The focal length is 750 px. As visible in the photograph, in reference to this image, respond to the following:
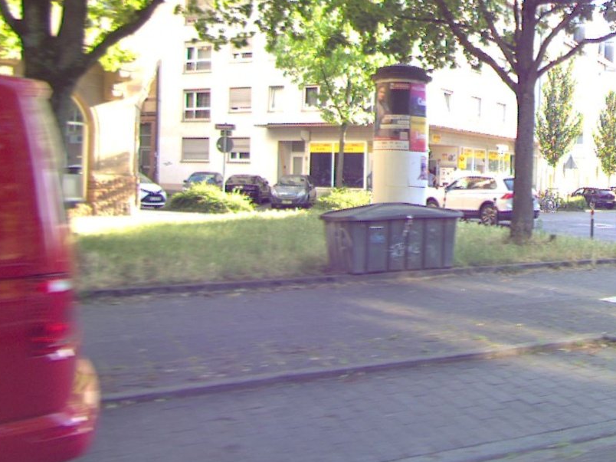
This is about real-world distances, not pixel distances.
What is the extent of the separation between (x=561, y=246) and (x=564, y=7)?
12.8 ft

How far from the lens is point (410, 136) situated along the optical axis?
19.1m

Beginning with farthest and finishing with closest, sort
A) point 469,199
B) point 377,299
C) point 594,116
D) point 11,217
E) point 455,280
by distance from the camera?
point 594,116, point 469,199, point 455,280, point 377,299, point 11,217

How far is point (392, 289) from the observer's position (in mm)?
8960

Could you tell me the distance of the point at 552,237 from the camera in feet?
40.6

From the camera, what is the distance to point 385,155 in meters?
19.2

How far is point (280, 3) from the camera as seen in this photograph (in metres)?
15.4

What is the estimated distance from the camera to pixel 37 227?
3418 millimetres

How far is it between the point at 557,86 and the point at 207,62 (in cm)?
2033

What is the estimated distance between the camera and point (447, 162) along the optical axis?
4168 centimetres

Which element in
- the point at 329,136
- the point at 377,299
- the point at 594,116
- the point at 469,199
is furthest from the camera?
the point at 594,116

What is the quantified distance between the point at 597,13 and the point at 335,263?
881 centimetres

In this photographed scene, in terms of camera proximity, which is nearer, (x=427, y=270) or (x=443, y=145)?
(x=427, y=270)

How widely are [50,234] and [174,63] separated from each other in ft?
148

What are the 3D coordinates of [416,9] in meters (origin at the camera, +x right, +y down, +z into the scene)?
(2.11, -4.17, 14.51)

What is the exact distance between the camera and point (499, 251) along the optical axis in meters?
10.7

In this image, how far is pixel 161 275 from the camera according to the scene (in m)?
9.24

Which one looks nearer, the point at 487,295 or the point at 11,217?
the point at 11,217

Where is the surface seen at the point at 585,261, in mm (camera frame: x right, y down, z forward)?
(4118, 467, 10767)

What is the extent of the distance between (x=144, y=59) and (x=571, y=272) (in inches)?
703

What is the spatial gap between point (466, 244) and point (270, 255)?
3.04 meters

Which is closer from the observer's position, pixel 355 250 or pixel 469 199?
pixel 355 250

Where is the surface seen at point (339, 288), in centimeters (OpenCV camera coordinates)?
(38, 65, 903)
